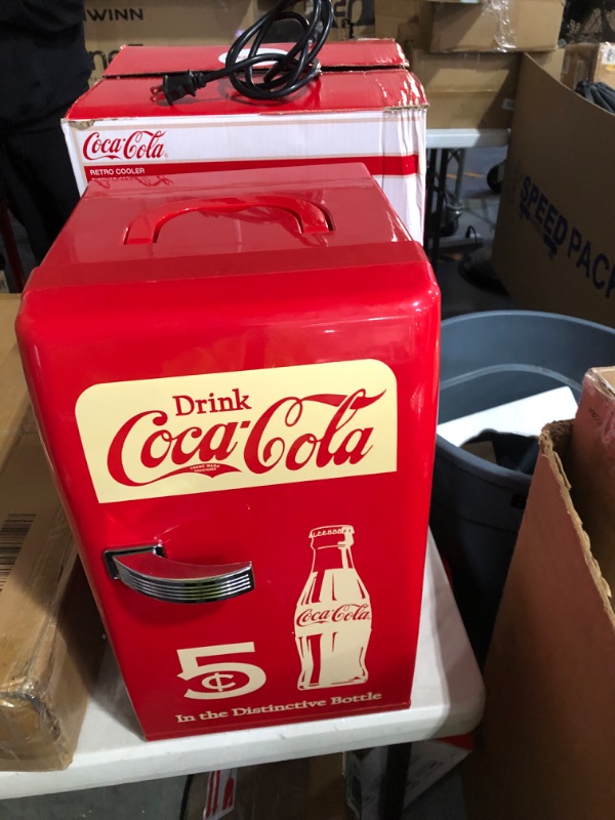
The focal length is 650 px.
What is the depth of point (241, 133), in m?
0.62
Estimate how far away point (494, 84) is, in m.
1.51
